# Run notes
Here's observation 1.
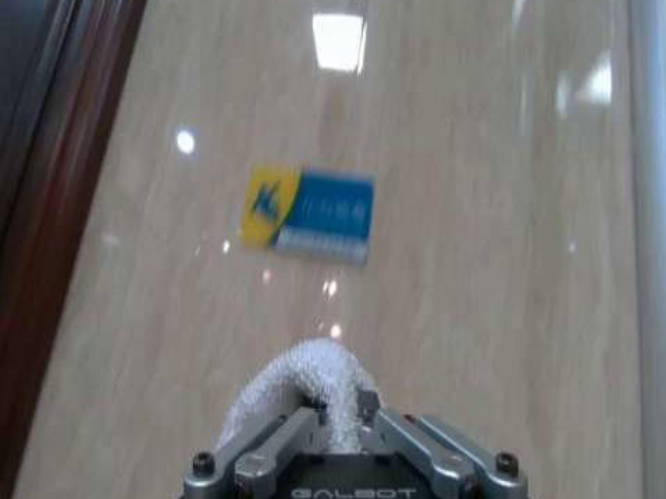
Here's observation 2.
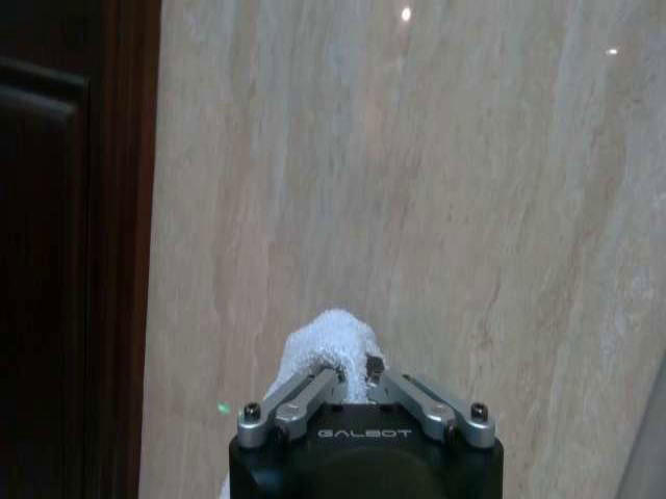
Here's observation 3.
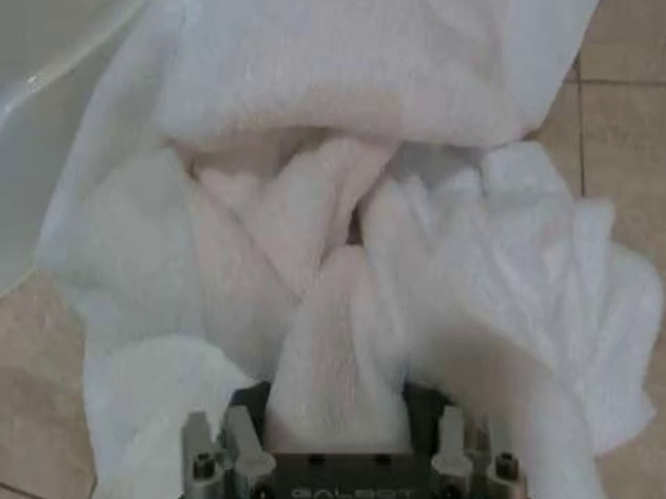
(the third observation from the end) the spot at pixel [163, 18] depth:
50.1 centimeters
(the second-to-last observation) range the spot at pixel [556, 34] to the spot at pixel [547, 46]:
0.9 centimeters
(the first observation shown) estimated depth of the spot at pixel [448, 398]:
40.3 centimeters
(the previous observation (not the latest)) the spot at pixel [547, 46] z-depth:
26.3 centimeters
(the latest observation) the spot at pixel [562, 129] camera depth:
44.7 centimeters
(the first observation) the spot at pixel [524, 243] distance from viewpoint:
41.2 centimeters
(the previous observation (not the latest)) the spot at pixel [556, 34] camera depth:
26.2 centimeters
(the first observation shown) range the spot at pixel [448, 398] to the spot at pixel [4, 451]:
39.7 centimeters
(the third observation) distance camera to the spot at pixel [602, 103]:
45.4 centimeters
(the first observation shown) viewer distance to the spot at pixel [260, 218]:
43.7 centimeters
